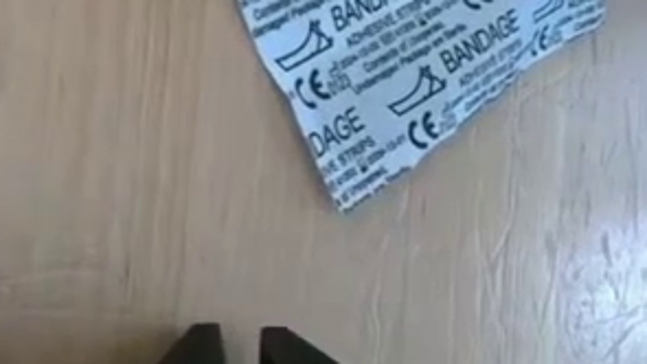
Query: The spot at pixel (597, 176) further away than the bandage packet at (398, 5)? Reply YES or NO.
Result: YES
